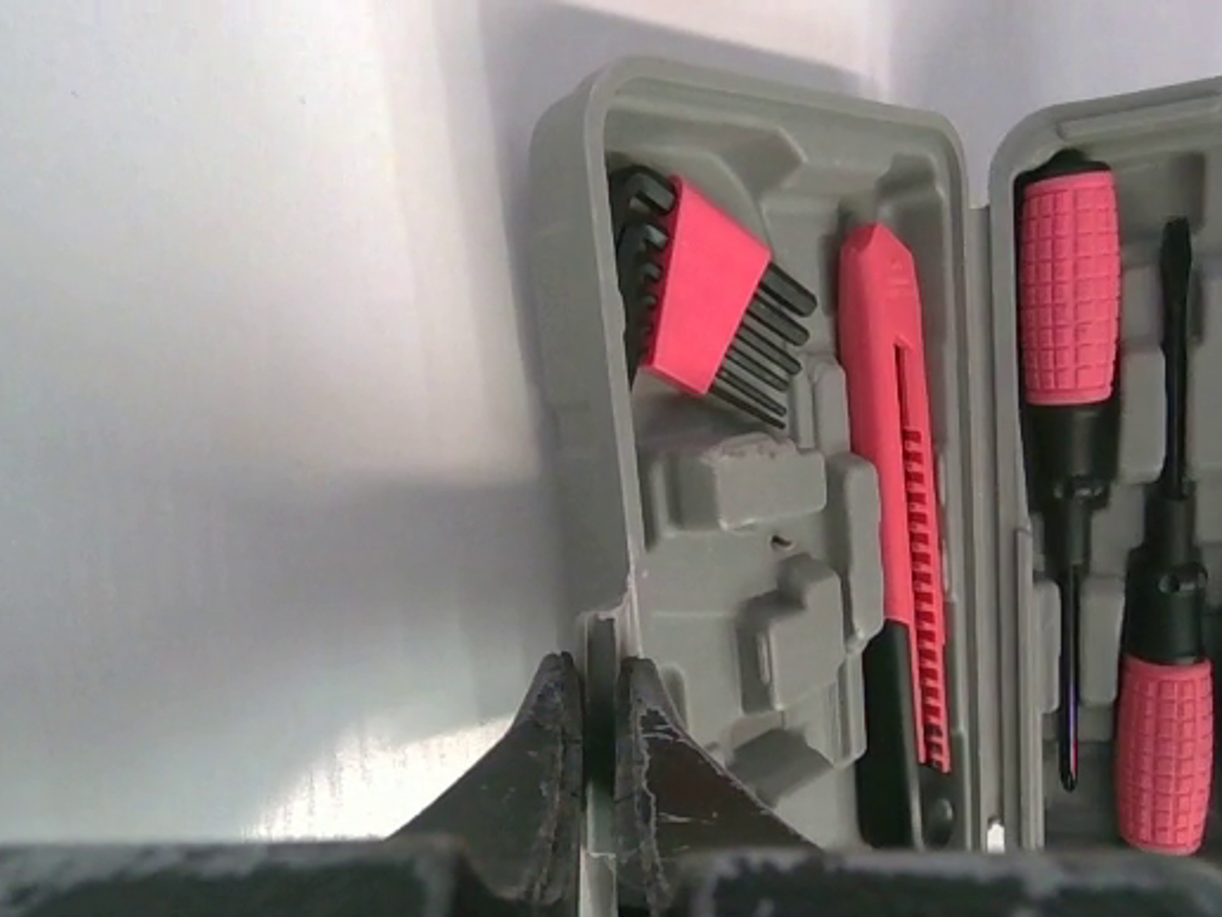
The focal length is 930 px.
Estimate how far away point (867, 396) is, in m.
0.21
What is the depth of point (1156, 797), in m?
0.24
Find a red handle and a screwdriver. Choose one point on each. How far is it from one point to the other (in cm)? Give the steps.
Red handle: pixel (1163, 764), depth ~ 23.9 cm
Screwdriver: pixel (1069, 212), depth ~ 20.9 cm
Offset across the image ~ 13.8 cm
Depth offset = 23.9 - 20.9 = 3.0 cm
Total distance = sqrt(offset across the image**2 + depth offset**2) = sqrt(13.8**2 + 3.0**2) = 14.1 cm
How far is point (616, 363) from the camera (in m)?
0.14
